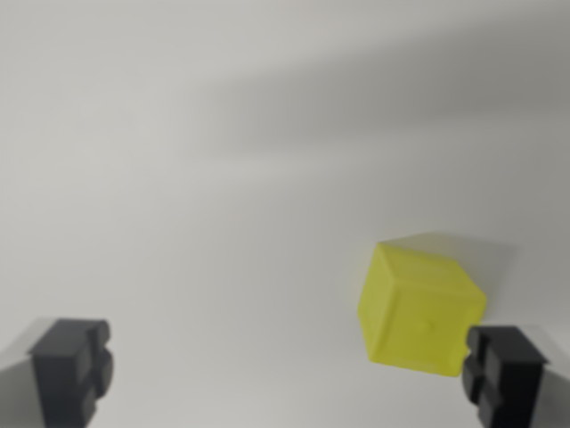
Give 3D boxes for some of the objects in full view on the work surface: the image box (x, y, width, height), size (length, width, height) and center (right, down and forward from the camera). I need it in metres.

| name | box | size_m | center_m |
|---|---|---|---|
| yellow cube | [358, 243, 128, 133] | [0.056, 0.055, 0.055] | [0.078, 0.055, 0.276] |

